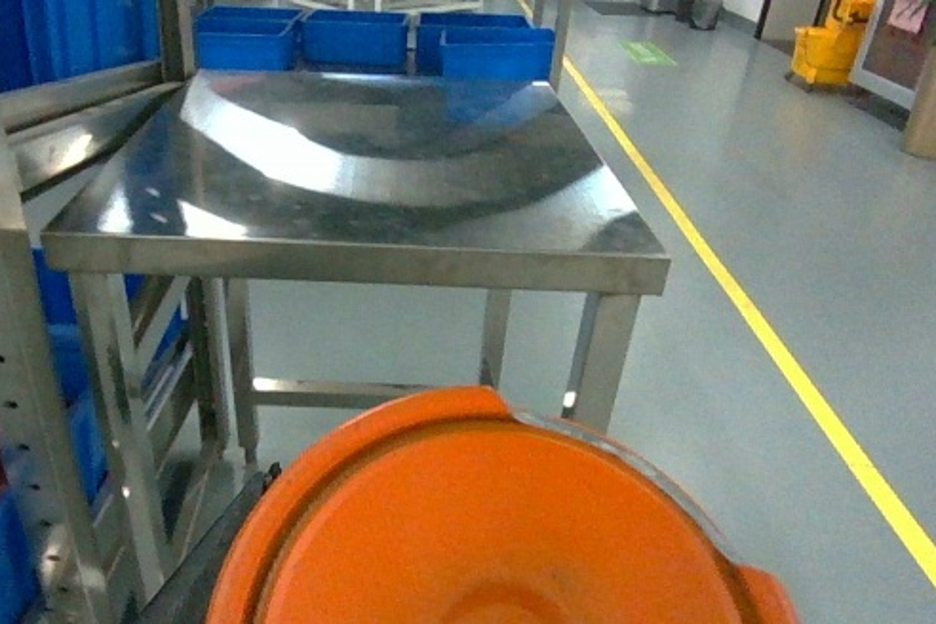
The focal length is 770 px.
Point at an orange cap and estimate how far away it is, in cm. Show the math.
Location: (465, 581)
Opposite edges: (223, 574), (765, 574)
Size in the image = 765 − 223 = 542 px
Actual size ≈ 4.8 cm
Depth = focal length × actual size / size in the image = 770 × 4.8 / 542 = 6.8 cm
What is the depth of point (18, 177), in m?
0.625
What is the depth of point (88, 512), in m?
0.811
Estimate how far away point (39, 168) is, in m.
0.696
